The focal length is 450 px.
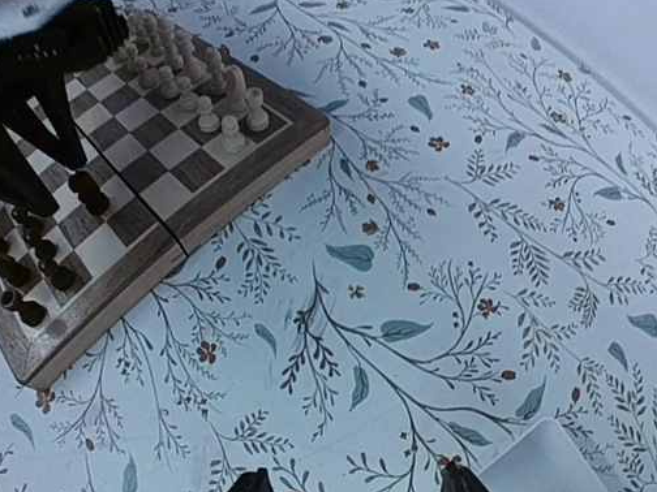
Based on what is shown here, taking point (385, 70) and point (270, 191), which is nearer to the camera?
point (270, 191)

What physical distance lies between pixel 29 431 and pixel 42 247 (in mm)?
125

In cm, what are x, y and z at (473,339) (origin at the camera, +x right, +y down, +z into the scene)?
(9.2, 5.9, 26.7)

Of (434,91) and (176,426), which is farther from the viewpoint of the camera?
(434,91)

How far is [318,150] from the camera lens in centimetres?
33.7

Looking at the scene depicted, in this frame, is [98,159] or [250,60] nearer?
[98,159]

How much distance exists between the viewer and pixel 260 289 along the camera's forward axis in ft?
0.936

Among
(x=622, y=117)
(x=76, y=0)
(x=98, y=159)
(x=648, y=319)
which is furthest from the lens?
(x=622, y=117)

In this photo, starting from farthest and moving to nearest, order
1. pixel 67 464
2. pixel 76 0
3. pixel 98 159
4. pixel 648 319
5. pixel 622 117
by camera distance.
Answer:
pixel 622 117, pixel 98 159, pixel 648 319, pixel 67 464, pixel 76 0

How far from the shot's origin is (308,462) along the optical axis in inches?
9.14

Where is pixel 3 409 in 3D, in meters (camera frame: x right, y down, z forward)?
(-0.230, 0.111, 0.240)

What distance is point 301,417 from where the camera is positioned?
245mm

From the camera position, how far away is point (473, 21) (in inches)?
17.41

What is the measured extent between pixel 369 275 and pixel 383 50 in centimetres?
24.5

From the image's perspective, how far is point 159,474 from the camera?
22.6 centimetres

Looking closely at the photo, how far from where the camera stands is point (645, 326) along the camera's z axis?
0.266 meters

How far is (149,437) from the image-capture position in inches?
9.34

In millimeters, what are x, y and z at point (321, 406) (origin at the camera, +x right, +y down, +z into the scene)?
(-5, 94, 248)

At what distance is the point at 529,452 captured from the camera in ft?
0.745

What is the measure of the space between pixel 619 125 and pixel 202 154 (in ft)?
1.276

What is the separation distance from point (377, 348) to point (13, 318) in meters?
0.246

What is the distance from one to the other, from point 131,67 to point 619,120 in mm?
472

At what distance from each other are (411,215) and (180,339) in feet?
0.586
